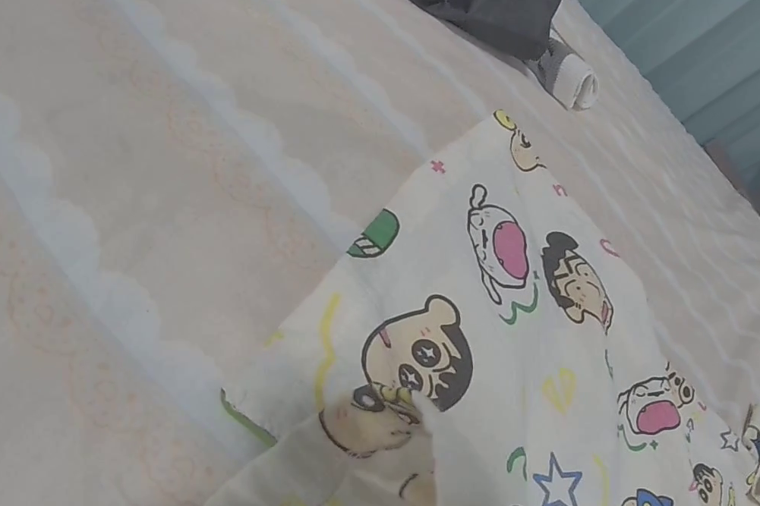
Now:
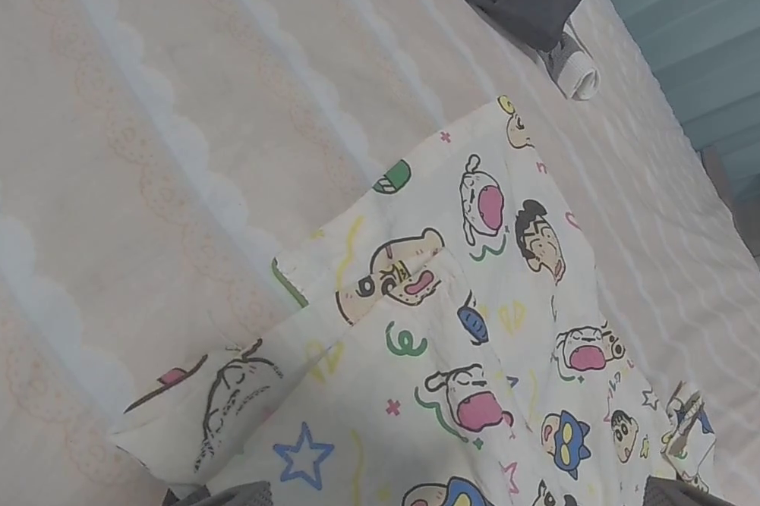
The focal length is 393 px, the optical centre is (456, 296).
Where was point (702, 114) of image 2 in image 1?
[697, 108]
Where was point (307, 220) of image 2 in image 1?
[249, 317]
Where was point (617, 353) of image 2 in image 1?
[686, 396]
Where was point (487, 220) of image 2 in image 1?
[510, 267]
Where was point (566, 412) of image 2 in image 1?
[643, 490]
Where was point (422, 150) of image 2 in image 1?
[409, 190]
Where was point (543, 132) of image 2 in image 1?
[552, 148]
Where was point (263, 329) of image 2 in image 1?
[200, 495]
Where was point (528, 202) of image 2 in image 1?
[553, 236]
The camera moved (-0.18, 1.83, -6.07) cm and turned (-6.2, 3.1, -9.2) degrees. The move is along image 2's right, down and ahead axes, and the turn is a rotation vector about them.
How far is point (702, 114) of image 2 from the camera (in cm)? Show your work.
Same point in image 1: (697, 108)
Lens distortion: too large to triangulate
Depth by eye ≈ 119.4 cm
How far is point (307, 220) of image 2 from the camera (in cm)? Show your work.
Same point in image 1: (249, 317)
Lens distortion: too large to triangulate
Depth by eye ≈ 17.1 cm
